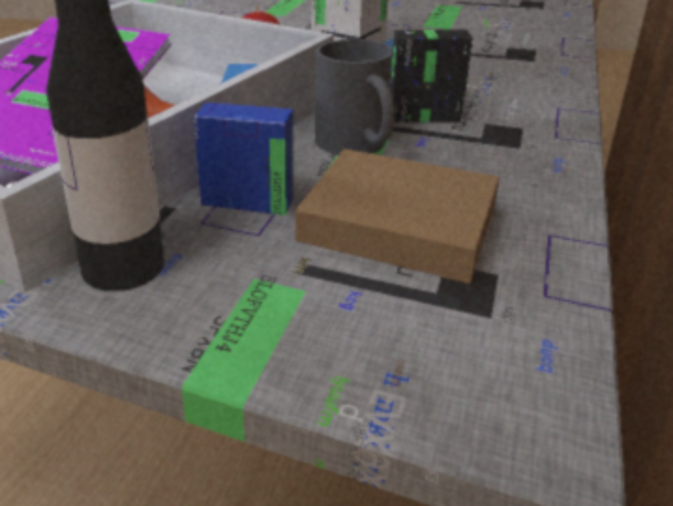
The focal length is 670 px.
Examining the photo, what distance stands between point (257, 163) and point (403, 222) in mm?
119

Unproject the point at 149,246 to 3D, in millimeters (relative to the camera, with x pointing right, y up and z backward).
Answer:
(-125, 4, -437)

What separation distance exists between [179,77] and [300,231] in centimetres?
37.1

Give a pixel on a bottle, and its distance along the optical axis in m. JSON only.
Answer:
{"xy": [100, 122], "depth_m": 0.370}

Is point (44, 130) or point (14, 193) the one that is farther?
point (44, 130)

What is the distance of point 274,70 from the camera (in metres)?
0.603

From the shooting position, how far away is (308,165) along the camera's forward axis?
0.596 metres

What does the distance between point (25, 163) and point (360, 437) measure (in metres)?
0.339

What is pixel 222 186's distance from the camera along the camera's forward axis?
20.49 inches

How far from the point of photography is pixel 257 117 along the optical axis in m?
0.488

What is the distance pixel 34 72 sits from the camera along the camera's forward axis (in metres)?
0.582

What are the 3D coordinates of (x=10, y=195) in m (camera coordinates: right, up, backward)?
(-0.205, 0.035, -0.396)

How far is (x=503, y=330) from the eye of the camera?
431 mm

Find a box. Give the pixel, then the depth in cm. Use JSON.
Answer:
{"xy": [400, 212], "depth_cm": 48.3}

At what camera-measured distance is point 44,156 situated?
0.504 metres

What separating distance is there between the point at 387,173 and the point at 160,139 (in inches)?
7.07

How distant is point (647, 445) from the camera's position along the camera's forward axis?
65.7 cm
